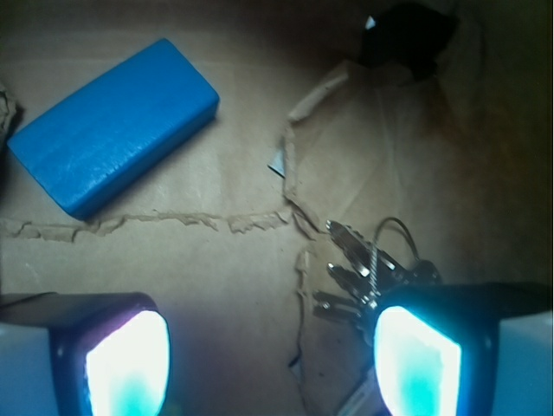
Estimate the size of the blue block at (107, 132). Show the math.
Physical span ~ 6.1 cm
Opposite edges: (41, 185), (191, 65)
Apparent span = sqrt((191 - 41)**2 + (185 - 65)**2) = 192 px
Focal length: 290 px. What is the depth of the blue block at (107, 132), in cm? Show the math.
Distance = focal length * physical span / apparent span = 290 * 6.1 / 192 = 9.2 cm
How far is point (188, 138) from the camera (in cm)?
10.7
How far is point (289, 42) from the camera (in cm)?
12.6
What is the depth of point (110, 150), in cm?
8.6
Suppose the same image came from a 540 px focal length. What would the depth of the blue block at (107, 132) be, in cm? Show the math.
Distance = focal length * physical span / apparent span = 540 * 6.1 / 192 = 17.2 cm
